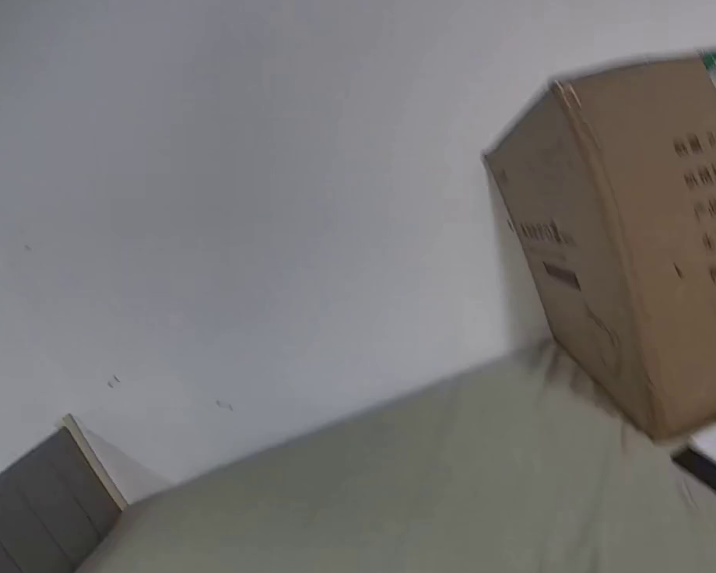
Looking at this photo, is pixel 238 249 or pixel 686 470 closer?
pixel 686 470

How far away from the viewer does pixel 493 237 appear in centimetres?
109.9

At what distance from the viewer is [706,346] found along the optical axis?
471mm

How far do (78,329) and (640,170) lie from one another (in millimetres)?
1501

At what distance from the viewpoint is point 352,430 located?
1.064 metres

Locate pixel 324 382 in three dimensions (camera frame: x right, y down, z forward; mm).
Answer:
(-93, 262, 1195)

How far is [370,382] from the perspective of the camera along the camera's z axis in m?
1.180

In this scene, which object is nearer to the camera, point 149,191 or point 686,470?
point 686,470

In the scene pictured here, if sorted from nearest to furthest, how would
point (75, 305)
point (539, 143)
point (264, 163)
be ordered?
point (539, 143) → point (264, 163) → point (75, 305)

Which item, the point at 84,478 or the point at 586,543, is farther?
the point at 84,478

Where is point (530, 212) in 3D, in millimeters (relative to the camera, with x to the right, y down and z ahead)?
(343, -161, 857)

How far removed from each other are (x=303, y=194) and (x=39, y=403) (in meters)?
1.217

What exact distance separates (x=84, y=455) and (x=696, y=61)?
1.834 metres

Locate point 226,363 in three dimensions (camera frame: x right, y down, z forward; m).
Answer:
(-0.378, 0.209, 1.223)

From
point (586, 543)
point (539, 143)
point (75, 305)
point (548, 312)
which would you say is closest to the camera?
point (586, 543)

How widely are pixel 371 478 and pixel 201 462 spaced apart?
752 millimetres

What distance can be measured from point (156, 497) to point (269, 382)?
59.8 cm

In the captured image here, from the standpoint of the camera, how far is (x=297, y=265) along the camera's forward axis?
3.823ft

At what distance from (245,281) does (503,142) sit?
73.4cm

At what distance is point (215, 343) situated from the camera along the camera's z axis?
1.221 meters

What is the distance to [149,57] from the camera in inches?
44.69

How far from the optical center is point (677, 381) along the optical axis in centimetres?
48.6

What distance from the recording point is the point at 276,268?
46.19 inches
